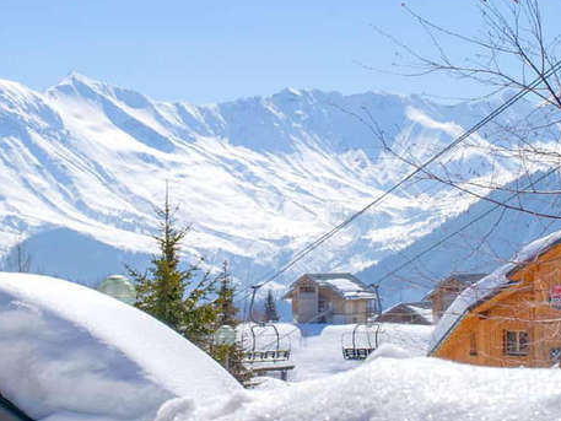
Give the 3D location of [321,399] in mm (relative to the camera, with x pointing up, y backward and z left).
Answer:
(-556, -3323, -111)

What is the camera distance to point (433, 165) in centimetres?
989

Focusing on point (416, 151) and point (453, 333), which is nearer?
point (416, 151)

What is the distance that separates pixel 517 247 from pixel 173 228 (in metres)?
13.8

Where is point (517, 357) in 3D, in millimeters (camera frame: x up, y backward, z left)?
(-3015, -23833, -4828)

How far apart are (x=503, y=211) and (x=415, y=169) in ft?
3.08

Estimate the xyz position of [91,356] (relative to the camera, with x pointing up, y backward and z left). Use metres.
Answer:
(-1.02, -7.58, 1.32)

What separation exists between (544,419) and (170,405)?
47.9 inches

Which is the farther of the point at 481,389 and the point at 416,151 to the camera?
the point at 416,151

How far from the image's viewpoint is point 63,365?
7.56 m

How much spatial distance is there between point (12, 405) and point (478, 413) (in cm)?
501

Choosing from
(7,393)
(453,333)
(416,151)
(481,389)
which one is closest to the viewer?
(481,389)

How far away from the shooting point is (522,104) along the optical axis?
367 inches

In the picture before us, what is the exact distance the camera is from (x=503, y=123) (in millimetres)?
9152

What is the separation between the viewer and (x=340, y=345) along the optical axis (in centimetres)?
5889

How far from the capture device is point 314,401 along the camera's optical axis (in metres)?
3.32

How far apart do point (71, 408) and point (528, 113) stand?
4.28 metres

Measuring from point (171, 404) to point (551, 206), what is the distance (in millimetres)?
6137

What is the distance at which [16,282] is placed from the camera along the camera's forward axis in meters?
8.13

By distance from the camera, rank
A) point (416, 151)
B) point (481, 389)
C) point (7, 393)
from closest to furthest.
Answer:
point (481, 389), point (7, 393), point (416, 151)

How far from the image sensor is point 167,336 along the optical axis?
8.57 meters

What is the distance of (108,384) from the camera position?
745 centimetres
